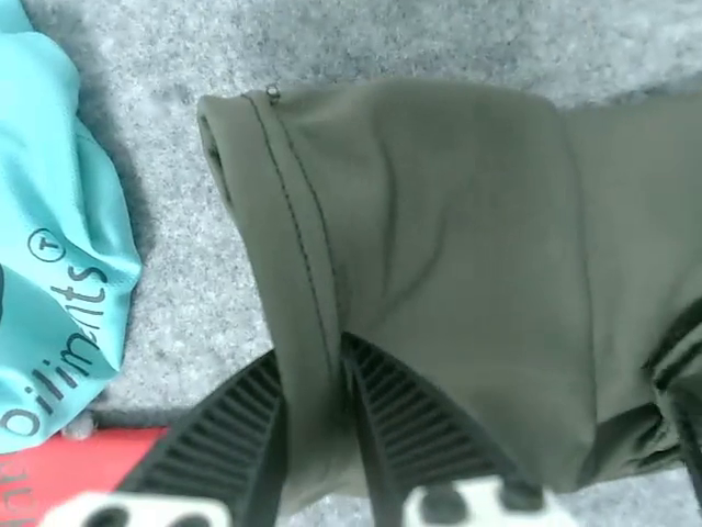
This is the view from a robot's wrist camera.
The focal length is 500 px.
Taking 40 cm as the threshold, is pixel 510,328 beyond it from the camera?

No.

How far off is pixel 468,216 from whoever took this picture? Answer in a sentence.

The depth of pixel 468,216 is 14.6 cm.

From where this photo was taken, how far away is pixel 159,244? Answer in a sentence.

The distance between the lens and pixel 159,244 is 18.8 cm.

